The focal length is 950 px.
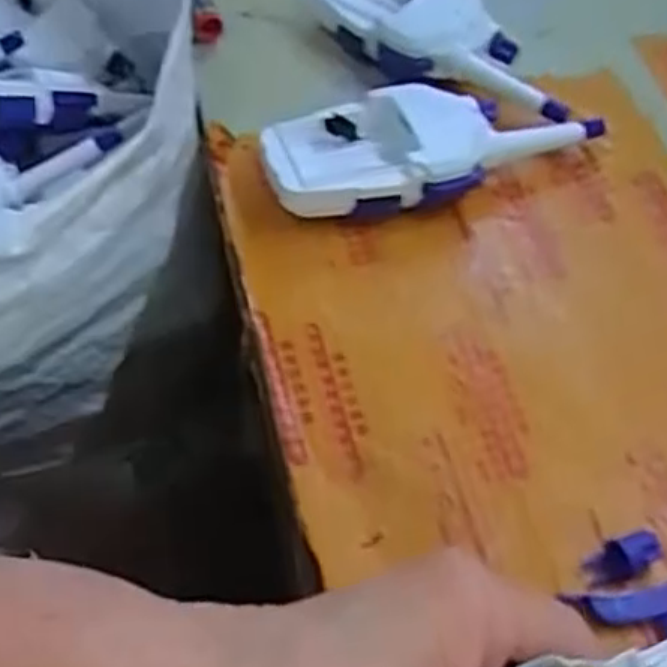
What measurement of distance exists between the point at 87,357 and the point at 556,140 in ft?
0.86

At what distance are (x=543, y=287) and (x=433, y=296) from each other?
51 mm

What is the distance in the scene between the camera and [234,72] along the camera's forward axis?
21.23 inches

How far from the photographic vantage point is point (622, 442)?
0.37 m

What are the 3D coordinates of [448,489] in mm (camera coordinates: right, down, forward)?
(44, 59, 359)

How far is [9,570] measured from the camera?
272mm

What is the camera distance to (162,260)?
19.02 inches

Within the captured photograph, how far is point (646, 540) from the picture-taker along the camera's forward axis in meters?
0.33

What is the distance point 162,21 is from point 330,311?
0.24 metres

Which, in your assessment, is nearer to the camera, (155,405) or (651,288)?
(651,288)

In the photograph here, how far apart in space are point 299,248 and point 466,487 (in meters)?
0.15

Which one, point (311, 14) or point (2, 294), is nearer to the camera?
point (2, 294)

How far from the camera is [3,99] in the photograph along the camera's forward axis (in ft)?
1.60

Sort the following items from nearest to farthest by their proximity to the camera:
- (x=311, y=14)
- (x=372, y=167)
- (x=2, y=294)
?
1. (x=2, y=294)
2. (x=372, y=167)
3. (x=311, y=14)

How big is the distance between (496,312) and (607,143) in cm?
13.1

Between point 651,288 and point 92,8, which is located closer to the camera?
point 651,288

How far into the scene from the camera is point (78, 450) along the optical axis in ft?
1.80

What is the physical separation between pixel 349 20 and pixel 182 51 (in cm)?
10.3

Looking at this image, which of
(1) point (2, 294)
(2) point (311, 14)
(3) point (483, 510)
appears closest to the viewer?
(3) point (483, 510)

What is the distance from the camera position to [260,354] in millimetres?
404

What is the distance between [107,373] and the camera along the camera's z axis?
1.691 ft

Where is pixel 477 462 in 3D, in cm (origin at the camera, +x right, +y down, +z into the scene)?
(5.6, 5.0, 36.8)

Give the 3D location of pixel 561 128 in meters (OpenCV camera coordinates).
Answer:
(0.114, -0.103, 0.473)
